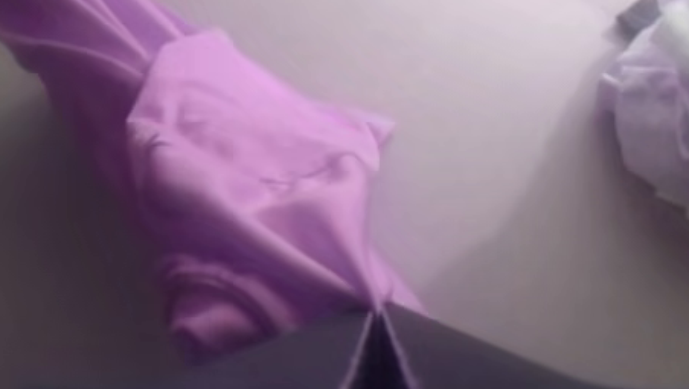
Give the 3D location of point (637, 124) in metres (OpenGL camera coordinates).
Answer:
(0.209, 0.049, -0.331)

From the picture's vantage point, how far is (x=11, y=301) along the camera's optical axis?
0.369m

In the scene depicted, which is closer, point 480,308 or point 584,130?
point 480,308

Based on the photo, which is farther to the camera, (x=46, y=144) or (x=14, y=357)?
(x=46, y=144)

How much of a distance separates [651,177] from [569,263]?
0.089 meters

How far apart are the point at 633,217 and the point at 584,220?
0.041 m

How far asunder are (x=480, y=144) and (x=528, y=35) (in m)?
0.121

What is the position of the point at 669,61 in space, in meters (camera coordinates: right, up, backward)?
(0.243, 0.099, -0.330)

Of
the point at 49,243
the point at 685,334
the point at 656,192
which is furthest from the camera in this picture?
the point at 49,243

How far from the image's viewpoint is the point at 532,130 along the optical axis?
0.383 metres

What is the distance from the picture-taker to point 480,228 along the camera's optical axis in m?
0.356

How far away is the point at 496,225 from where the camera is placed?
355 millimetres

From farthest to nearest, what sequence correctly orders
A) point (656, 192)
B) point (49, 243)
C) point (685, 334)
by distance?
point (49, 243) → point (656, 192) → point (685, 334)

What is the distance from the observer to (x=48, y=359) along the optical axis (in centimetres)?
34.7

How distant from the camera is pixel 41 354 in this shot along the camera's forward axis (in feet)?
1.144

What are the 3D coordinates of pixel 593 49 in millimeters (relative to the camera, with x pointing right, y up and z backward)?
(216, 126, -408)

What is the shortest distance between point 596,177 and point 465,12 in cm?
18.6

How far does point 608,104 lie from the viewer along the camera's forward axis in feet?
1.202

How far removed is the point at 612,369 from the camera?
1.000ft

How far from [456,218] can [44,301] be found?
32.7 centimetres

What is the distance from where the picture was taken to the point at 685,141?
0.294m

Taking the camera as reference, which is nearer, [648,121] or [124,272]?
[648,121]

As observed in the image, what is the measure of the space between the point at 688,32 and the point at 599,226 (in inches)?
6.00
